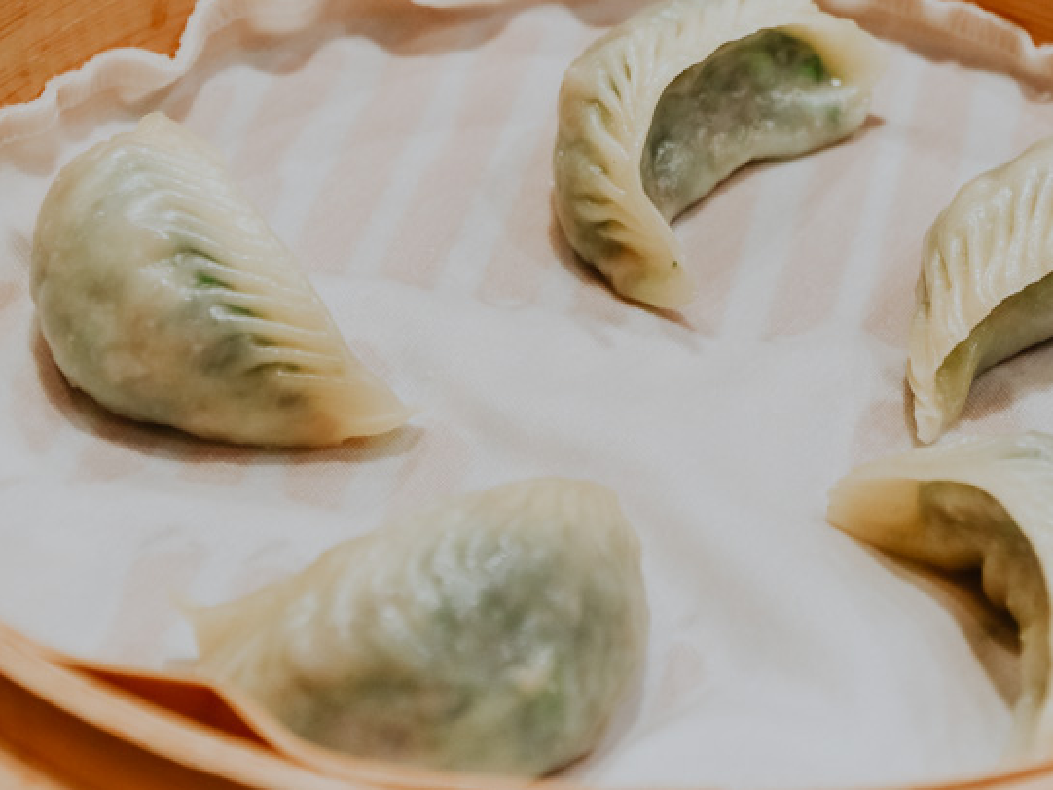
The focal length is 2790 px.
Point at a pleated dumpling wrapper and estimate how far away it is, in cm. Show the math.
Location: (450, 633)
Edges: (205, 676), (645, 598)
Apparent size = sqrt((645 - 205)**2 + (676 - 598)**2) = 447 px
True size ~ 5.5 cm
Distance = focal length * true size / apparent size = 2790 * 5.5 / 447 = 34.3 cm
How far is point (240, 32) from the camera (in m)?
0.445
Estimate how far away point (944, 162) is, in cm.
44.1
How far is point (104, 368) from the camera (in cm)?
38.0
